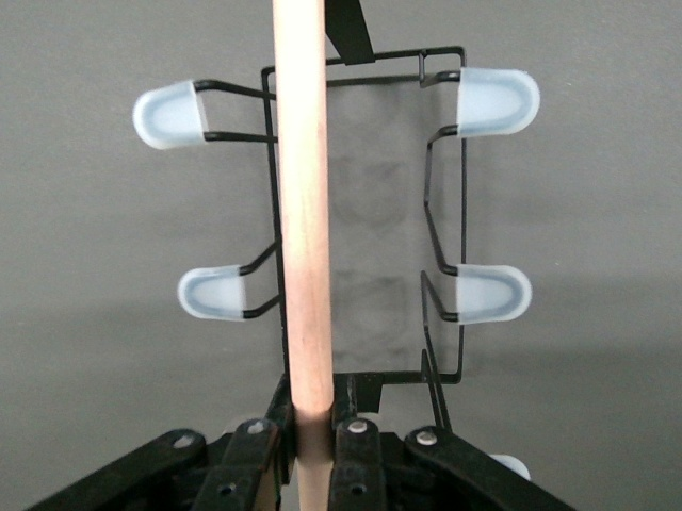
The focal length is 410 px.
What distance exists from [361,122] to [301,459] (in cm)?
23.6

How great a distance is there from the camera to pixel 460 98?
0.442ft

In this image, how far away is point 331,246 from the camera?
1.040 ft

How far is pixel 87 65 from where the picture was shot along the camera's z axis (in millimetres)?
307

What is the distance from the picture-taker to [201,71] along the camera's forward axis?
11.89 inches

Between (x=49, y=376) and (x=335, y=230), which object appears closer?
(x=335, y=230)

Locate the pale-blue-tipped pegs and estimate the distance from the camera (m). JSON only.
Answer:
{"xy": [497, 101], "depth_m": 0.130}

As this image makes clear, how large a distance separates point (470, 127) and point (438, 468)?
104 mm

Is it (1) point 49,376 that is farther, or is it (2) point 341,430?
(1) point 49,376

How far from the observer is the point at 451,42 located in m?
0.288

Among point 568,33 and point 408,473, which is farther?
point 568,33

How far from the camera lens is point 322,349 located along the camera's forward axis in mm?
125

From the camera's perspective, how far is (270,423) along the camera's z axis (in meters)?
0.122

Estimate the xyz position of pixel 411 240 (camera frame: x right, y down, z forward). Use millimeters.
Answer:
(51, -15, 312)

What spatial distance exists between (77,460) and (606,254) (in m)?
0.473

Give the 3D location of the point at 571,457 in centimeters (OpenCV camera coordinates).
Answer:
(18.4, 16.0, 33.2)

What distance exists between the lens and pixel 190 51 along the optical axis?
300 mm

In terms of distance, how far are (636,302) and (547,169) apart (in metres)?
0.123
